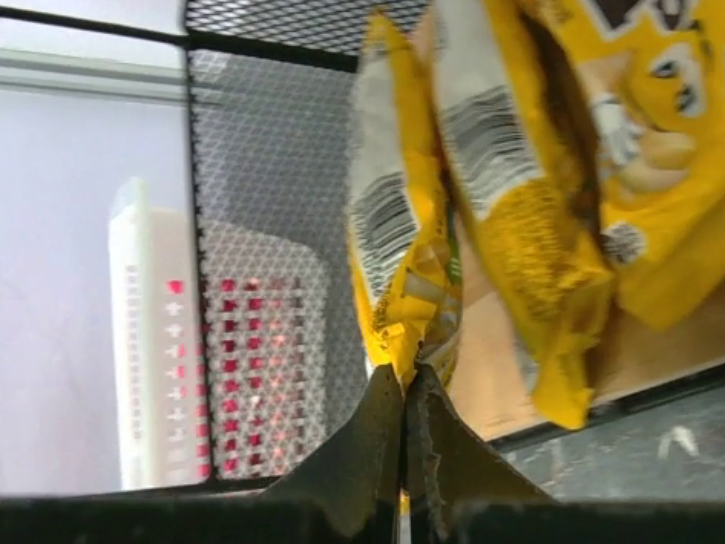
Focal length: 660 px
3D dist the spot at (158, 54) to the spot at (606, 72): 0.683 m
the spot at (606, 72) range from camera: 0.119 m
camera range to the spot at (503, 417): 0.198 m
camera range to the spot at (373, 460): 0.089 m
